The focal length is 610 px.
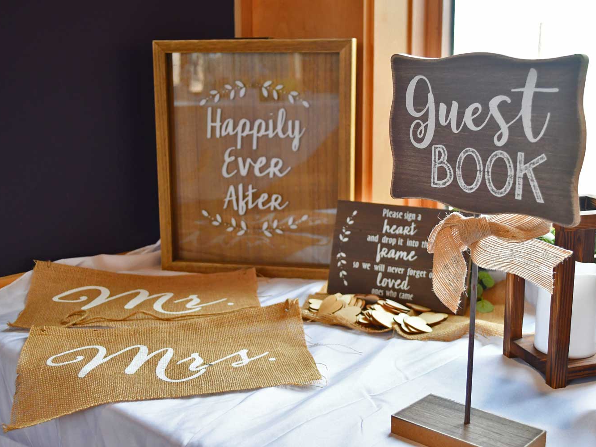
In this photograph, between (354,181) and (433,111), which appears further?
(354,181)

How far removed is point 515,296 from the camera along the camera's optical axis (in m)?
0.90

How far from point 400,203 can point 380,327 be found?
18.3 inches

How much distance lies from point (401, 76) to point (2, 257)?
3.26ft

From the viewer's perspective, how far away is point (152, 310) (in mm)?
1130

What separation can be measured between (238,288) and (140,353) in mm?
355

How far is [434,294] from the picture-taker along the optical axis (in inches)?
44.6

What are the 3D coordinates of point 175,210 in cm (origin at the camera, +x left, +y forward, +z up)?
(29, 142, 3)

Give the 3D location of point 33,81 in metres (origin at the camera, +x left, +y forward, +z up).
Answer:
(0.57, 1.31, 0.31)

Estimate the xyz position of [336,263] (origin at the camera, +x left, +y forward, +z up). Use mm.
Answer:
(-79, 1241, -81)

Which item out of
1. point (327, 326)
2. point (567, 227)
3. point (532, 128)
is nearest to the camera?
point (532, 128)

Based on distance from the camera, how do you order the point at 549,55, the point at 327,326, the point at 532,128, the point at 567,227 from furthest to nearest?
the point at 549,55, the point at 327,326, the point at 567,227, the point at 532,128

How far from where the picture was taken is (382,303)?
1.13 metres

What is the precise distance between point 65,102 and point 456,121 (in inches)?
39.2

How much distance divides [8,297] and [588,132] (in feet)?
4.00

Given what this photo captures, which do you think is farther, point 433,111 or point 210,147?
point 210,147

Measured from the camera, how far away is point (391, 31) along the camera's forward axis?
53.4 inches

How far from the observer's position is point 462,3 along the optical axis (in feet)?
4.51

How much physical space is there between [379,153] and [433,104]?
707 mm

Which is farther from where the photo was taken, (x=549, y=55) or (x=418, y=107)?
(x=549, y=55)

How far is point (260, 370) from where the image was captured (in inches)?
34.8

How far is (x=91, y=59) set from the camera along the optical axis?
4.58 ft

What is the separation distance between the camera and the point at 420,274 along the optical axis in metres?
1.17
